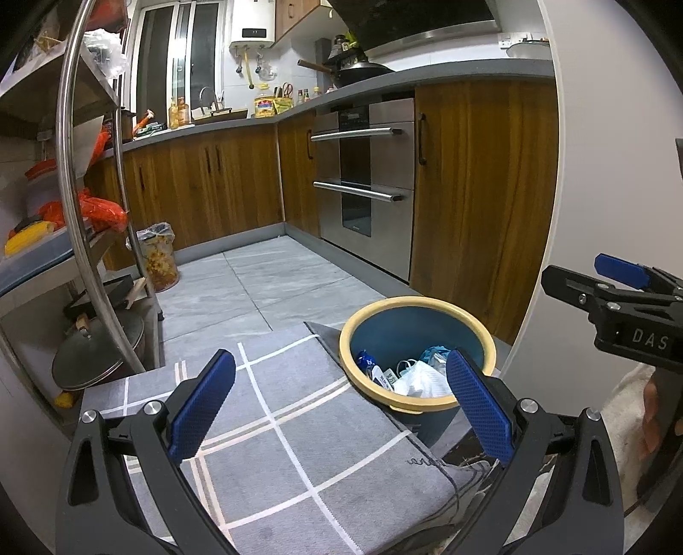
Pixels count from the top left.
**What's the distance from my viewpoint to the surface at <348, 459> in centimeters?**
26.3

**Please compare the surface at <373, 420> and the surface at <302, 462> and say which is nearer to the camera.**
surface at <302, 462>

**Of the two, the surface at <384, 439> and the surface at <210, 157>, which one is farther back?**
surface at <210, 157>

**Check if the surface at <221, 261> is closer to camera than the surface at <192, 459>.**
no

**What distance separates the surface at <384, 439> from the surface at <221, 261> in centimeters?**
138.0

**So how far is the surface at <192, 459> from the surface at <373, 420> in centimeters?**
25.3

